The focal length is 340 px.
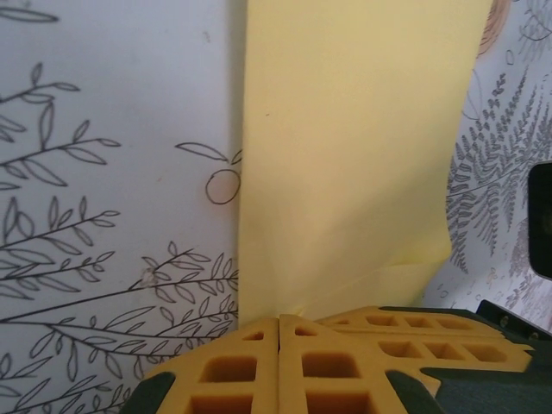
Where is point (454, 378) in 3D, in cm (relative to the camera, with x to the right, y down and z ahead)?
(4.2, 4.0, 7.8)

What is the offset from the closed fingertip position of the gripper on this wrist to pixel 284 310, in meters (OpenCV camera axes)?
(0.002, -0.005, 0.004)

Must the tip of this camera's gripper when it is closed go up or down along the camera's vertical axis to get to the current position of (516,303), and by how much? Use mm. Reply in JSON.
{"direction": "down", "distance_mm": 40}

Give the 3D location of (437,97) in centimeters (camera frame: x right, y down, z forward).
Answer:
(5.6, -3.7, 11.3)

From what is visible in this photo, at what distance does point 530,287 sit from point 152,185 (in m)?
0.318

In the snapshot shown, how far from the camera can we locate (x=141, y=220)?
6.6 cm

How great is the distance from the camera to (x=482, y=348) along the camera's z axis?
9.6cm

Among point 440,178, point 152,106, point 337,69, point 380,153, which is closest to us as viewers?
point 152,106

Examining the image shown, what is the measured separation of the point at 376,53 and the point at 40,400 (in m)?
0.109

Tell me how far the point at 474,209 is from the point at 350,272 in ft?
0.284

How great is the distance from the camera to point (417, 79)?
0.342 feet

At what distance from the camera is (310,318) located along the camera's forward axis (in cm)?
10.7

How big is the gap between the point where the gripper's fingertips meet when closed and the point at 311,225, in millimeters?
31

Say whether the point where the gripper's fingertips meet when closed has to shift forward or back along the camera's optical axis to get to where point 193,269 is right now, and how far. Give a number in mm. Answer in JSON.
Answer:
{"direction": "back", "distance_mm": 17}

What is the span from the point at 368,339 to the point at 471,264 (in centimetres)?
11.4

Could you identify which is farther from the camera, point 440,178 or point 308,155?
point 440,178

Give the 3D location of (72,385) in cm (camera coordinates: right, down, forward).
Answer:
(-4.0, 3.6, 6.7)

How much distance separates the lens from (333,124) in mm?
88

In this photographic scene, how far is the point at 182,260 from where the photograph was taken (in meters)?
0.074

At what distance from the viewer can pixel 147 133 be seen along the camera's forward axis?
0.062m

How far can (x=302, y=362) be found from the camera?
0.067 meters

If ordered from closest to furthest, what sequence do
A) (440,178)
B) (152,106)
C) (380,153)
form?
(152,106) → (380,153) → (440,178)

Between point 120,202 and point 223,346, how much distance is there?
0.038m

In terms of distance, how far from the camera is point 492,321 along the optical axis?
136mm

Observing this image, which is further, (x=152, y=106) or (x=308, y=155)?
(x=308, y=155)
